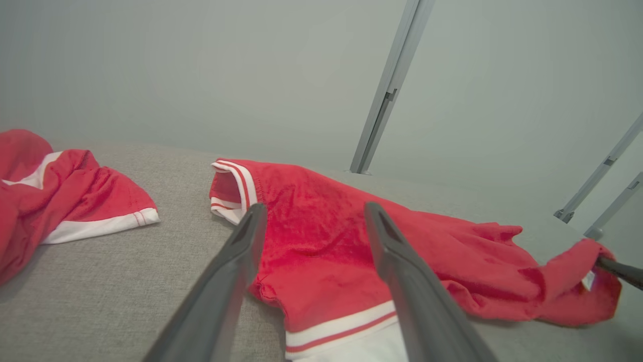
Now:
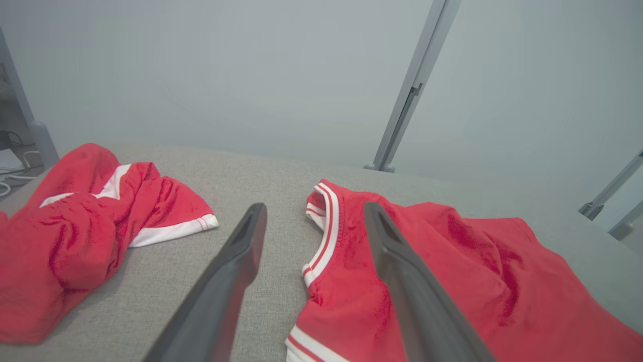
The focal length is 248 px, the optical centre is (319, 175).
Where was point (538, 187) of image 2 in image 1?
[512, 194]
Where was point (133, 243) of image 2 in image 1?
[49, 239]
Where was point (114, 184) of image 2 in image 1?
[39, 172]
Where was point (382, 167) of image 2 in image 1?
[358, 174]
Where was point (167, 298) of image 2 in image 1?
[79, 304]
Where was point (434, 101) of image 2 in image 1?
[409, 107]
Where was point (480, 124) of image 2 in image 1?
[455, 131]
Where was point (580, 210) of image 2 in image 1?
[555, 216]
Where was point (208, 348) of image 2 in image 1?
on the gripper
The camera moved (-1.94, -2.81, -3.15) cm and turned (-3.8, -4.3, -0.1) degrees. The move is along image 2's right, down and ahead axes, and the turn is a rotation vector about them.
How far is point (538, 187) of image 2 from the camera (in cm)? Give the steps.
Match in image 1: (512, 194)
Lens distortion: too large to triangulate
Estimated depth ≈ 91.5 cm
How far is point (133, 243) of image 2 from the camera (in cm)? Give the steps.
Match in image 1: (49, 239)
Lens distortion: too large to triangulate
Estimated depth ≈ 23.0 cm
